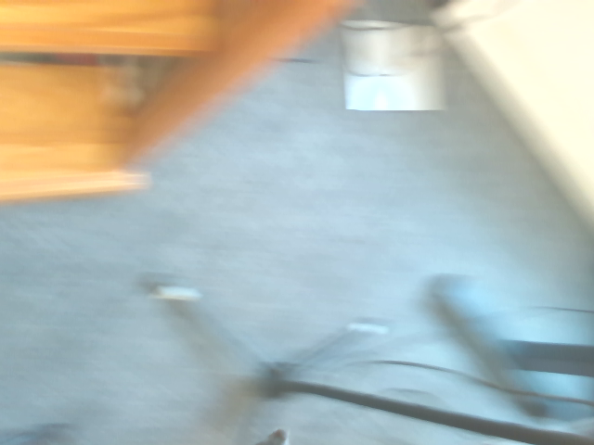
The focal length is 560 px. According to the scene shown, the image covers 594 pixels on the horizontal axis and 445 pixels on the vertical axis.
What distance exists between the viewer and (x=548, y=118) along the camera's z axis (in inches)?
52.14

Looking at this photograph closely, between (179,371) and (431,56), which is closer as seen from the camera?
(179,371)

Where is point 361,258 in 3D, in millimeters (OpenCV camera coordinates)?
(122, 81, 1091)

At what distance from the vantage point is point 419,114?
121.8 centimetres

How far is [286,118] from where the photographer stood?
102.3 cm

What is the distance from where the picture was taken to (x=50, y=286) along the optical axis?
802 millimetres

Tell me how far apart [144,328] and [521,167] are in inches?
39.10

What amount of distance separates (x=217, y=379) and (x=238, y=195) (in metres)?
0.305

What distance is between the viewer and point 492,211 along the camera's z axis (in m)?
1.318

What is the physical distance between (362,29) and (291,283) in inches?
20.89

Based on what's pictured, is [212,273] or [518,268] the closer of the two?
[212,273]

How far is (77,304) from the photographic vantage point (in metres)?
0.818

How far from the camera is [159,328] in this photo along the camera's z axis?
0.873 meters

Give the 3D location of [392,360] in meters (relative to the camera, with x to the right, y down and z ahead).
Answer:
(0.183, 0.281, 1.104)

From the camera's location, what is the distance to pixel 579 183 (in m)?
1.406

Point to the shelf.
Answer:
(94, 94)

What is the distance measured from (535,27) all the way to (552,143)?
27.8cm
